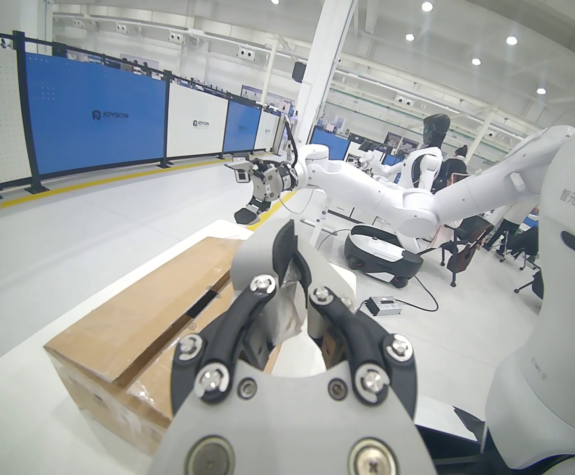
**Question:** How much is the distance from the spot at pixel (381, 52) to the box at (148, 311)?
**Answer:** 7.20m

**Question:** How far away does the spot at pixel (163, 40) sit from the point where this was shot?
**Answer:** 4.80m

**Question:** How far do you reckon the spot at pixel (97, 144) is from the spot at pixel (500, 427)?
**Answer:** 3.07m

**Question:** Is the box at (148, 311) or the spot at pixel (221, 58) the nearer one?
**Answer:** the box at (148, 311)

**Question:** Is the spot at pixel (97, 144) nearer to the point the photo was taken from than the spot at pixel (116, 351)? Reply YES or NO.
**Answer:** NO

**Question:** Estimate the camera's range to the spot at pixel (216, 52).
**Answer:** 5.24m

**Question:** How far into the scene is the spot at pixel (500, 427), counting from the camera?
**Answer:** 0.34m

